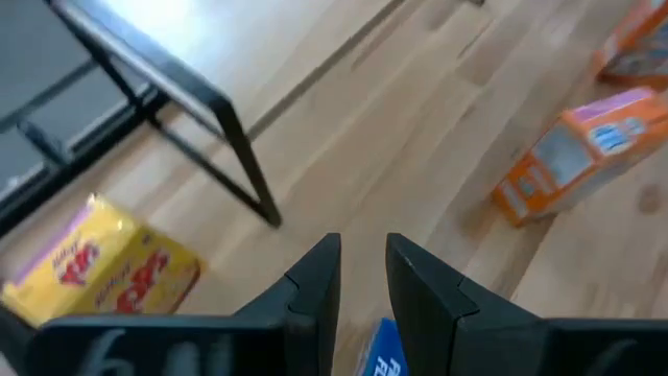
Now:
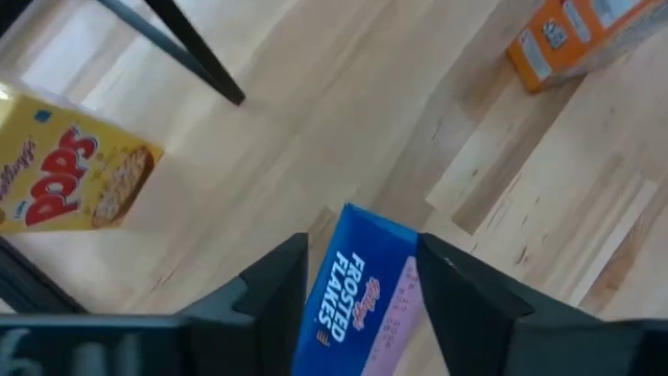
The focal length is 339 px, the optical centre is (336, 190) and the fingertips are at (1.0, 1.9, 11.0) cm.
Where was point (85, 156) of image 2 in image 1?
[159, 270]
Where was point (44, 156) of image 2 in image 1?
[135, 270]
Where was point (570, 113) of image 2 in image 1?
[550, 243]
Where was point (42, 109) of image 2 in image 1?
[147, 234]
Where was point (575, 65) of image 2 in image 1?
[545, 209]
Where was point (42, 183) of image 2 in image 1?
[126, 291]
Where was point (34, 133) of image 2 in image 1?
[137, 252]
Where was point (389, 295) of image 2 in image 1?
out of view
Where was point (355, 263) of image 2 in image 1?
[393, 367]
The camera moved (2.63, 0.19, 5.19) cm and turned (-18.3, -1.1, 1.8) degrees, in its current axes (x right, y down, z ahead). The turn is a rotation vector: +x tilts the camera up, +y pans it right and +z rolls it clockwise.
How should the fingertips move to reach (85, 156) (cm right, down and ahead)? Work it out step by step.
In image 1: (159, 270)
Lens distortion: small
Corrected for the turn = (159, 270) rotated by (18.3, 1.1, -1.8) degrees = (172, 165)
Shift in x = 172 − 85 = 87 px
Pixels from centre = 172 − 336 = -164 px
Depth = (focal length × move right − pixels from centre × move ahead) ÷ shift = (339 × 2.63 − (-164) × 5.19) ÷ 87 = (891.57 − (-851.16)) ÷ 87 = 1742.73 ÷ 87 = 20.0 cm
Right of the camera ≈ -15.0 cm
Down from the camera ≈ -2.1 cm
Offset = (right, down, depth) − fingertips = (-15.0, -2.1, 20.0) − (1.0, 1.9, 11.0) = (-16.0, -4.0, 9.0) cm
Between the fingers? no
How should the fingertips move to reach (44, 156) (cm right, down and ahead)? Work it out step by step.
In image 1: (135, 270)
Lens distortion: small
Corrected for the turn = (135, 270) rotated by (18.3, 1.1, -1.8) degrees = (150, 166)
Shift in x = 150 − 44 = 106 px
Pixels from centre = 150 − 336 = -186 px
Depth = (focal length × move right − pixels from centre × move ahead) ÷ shift = (339 × 2.63 − (-186) × 5.19) ÷ 106 = (891.57 − (-965.34)) ÷ 106 = 1856.91 ÷ 106 = 17.5 cm
Right of the camera ≈ -15.3 cm
Down from the camera ≈ -1.8 cm
Offset = (right, down, depth) − fingertips = (-15.3, -1.8, 17.5) − (1.0, 1.9, 11.0) = (-16.3, -3.7, 6.5) cm
Between the fingers? no
